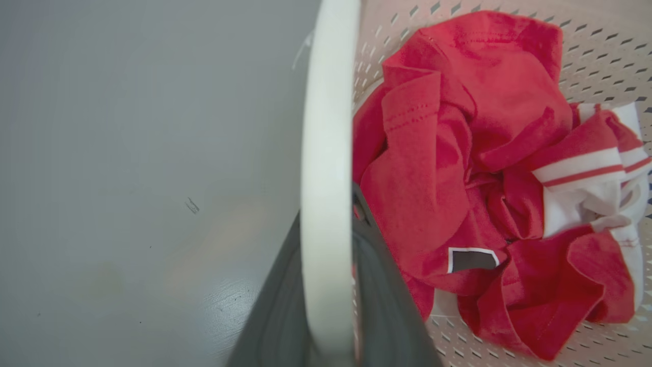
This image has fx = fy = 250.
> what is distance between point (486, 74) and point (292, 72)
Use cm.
16.6 cm
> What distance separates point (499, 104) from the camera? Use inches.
4.7 in
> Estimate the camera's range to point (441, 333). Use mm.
165 mm
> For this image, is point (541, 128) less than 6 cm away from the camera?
no
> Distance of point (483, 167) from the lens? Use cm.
15.4 cm
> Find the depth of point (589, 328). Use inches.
6.0 in
